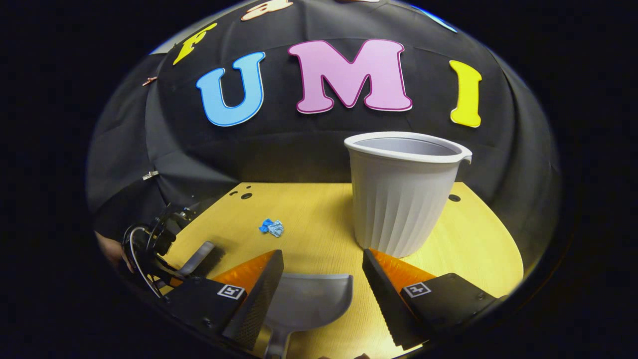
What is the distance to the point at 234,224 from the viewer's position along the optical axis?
0.472m

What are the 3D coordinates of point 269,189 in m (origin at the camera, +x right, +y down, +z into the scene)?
(-0.225, 0.029, 0.694)

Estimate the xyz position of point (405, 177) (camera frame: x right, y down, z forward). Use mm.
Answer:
(110, -9, 184)

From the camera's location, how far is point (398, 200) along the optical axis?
20.8 cm

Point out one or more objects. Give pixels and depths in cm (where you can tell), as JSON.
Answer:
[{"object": "blue trash", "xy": [271, 227], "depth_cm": 39.9}, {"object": "broom", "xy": [196, 259]}, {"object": "white ribbed garbage bin", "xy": [401, 194], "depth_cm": 20.0}, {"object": "dustpan", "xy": [311, 304], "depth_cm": 19.6}]

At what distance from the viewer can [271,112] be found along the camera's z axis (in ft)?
1.658

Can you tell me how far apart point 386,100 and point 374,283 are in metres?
0.518

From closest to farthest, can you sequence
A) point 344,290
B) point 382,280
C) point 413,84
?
point 382,280, point 344,290, point 413,84

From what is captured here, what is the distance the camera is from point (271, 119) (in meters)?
0.523

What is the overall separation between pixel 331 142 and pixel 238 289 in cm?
54.1

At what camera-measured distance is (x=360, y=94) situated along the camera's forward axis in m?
0.415

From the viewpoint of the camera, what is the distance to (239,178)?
744mm

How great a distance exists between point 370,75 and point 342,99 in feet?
0.439

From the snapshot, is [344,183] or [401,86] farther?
[344,183]

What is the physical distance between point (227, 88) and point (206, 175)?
1.800 feet

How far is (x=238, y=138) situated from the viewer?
0.589m

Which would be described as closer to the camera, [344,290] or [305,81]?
[344,290]

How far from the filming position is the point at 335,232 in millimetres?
389
